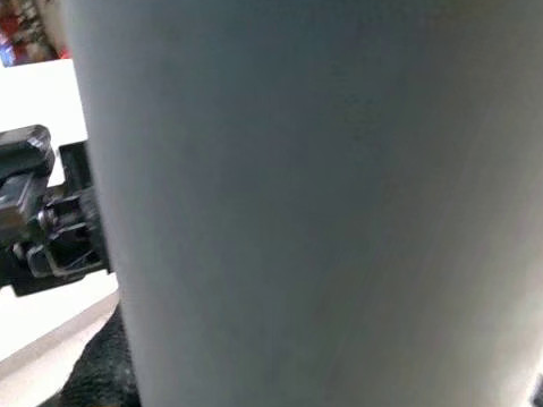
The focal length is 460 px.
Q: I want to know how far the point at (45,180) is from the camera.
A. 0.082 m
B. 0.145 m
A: B.
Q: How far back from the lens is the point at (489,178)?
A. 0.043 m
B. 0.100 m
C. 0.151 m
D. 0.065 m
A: A.
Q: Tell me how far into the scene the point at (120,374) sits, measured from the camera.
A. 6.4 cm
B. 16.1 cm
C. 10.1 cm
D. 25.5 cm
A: A.
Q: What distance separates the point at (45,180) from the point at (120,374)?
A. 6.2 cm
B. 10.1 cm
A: B.
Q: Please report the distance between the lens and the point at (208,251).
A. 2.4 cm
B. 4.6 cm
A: B.
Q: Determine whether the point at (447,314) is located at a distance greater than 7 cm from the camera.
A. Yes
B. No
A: B.
